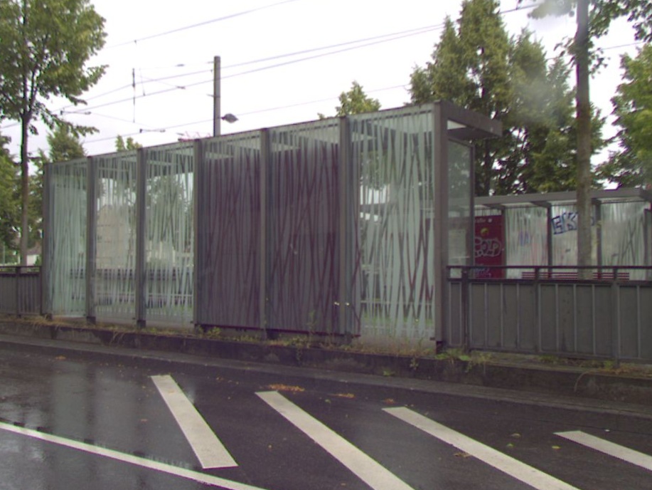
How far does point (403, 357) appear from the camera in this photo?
25.8ft

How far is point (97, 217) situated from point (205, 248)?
91.7 inches

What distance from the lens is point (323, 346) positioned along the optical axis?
27.8 feet

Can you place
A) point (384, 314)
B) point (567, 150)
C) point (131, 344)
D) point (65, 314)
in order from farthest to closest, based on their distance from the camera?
1. point (567, 150)
2. point (65, 314)
3. point (131, 344)
4. point (384, 314)

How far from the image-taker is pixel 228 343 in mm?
9184

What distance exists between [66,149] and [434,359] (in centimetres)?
4532

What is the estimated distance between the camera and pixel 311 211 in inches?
352

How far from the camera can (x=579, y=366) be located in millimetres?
7098

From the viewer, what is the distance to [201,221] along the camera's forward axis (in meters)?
9.79

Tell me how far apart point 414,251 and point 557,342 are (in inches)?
67.4

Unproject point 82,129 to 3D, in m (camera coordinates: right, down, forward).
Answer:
(-4.71, -2.18, 13.28)

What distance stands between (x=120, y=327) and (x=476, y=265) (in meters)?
5.58

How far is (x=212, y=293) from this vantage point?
9.79 m

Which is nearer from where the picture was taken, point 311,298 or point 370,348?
point 370,348

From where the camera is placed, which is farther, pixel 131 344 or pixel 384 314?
pixel 131 344

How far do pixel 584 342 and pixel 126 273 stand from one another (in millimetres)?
6522

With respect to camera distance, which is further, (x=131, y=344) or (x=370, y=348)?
(x=131, y=344)

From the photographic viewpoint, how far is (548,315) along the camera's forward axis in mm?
7289

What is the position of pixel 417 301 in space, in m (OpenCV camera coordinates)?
(0.97, 0.60, 7.92)

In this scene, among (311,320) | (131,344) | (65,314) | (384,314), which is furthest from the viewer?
(65,314)

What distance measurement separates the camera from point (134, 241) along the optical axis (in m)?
10.4

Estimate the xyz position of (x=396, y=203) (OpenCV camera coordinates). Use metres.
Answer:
(0.76, -0.45, 8.08)

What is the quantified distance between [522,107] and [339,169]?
27.4 metres
